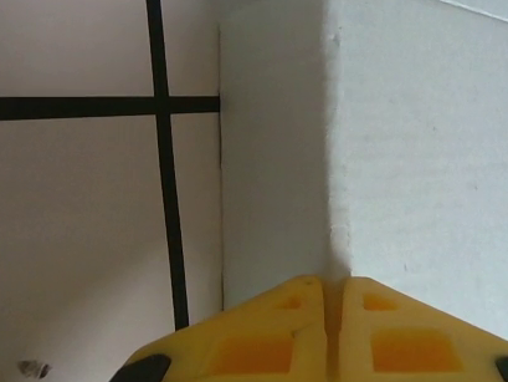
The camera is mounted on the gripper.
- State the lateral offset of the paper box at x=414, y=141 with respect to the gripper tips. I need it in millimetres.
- 20 millimetres right
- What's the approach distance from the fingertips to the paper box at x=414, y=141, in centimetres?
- 3.3 centimetres
